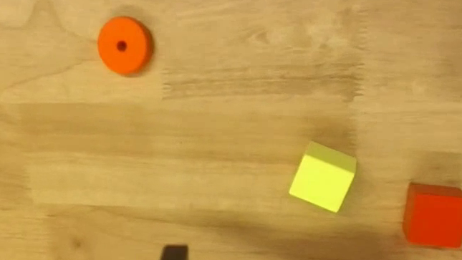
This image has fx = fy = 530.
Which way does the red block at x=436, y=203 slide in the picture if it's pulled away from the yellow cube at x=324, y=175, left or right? right
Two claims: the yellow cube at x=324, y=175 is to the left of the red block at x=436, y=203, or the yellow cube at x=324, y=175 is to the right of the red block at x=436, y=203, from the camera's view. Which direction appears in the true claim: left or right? left
